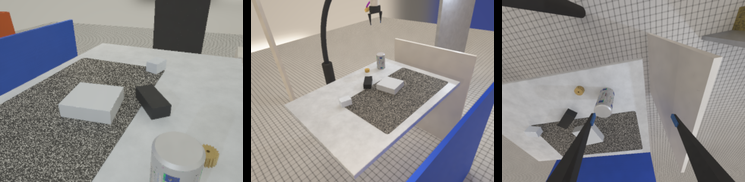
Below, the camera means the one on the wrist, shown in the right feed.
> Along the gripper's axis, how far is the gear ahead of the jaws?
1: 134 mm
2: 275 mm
2
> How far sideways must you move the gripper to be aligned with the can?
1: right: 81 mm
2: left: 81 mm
2
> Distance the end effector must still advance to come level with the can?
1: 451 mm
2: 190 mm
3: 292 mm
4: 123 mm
2
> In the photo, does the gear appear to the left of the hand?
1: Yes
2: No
1
